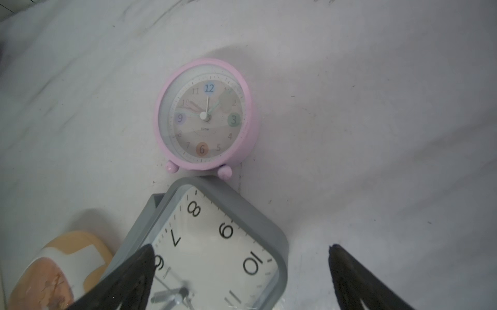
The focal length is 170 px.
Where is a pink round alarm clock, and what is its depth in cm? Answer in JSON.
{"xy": [206, 117], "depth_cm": 14.2}
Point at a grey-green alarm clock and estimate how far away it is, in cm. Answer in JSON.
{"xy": [221, 248], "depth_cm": 11.4}
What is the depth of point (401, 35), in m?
0.138
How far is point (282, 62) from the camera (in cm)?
15.8
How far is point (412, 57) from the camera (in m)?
0.134
